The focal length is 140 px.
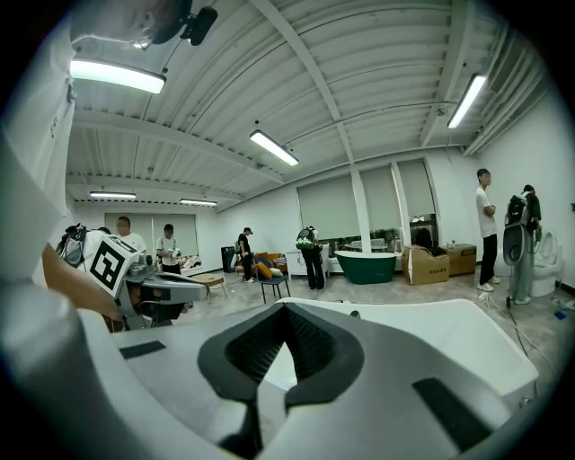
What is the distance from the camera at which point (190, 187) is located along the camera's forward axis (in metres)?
2.950

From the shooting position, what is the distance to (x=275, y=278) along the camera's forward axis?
2196mm

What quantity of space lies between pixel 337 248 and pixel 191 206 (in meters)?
4.988

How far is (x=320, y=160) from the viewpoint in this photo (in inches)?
113.24

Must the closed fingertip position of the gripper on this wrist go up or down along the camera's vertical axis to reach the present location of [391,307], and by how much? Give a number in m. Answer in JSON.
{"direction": "down", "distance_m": 0.421}

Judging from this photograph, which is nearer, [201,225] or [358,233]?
[358,233]

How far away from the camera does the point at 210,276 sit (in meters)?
2.452

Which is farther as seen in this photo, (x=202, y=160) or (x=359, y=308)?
(x=202, y=160)

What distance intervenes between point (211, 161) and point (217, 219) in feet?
10.283

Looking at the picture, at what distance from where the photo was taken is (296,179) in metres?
3.272

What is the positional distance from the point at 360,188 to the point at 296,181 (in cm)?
166.3

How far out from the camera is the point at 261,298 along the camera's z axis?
2333 mm

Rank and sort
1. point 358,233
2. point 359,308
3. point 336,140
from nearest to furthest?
point 359,308
point 336,140
point 358,233

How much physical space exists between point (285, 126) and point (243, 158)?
1.008 metres

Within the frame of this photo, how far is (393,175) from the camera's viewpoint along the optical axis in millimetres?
2419

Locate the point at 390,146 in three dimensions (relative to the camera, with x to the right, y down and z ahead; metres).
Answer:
(2.128, -1.805, 2.149)

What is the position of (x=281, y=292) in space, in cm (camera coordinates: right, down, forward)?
(-12.4, 114.6, 251.9)

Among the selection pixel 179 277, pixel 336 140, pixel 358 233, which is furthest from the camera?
pixel 358 233

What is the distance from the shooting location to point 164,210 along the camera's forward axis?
3.566 metres

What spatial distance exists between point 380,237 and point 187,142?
13.120ft

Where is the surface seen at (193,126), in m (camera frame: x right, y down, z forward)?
(-1.282, -1.460, 1.339)

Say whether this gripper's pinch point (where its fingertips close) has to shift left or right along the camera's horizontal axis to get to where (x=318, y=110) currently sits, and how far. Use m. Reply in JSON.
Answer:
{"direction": "right", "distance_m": 0.429}

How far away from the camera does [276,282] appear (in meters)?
2.021

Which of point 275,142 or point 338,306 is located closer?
point 338,306

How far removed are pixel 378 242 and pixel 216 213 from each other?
5.433 m

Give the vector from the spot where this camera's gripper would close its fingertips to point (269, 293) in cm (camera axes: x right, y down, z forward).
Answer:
(-36.2, 111.5, 240.9)

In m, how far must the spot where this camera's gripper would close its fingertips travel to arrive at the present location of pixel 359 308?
0.965
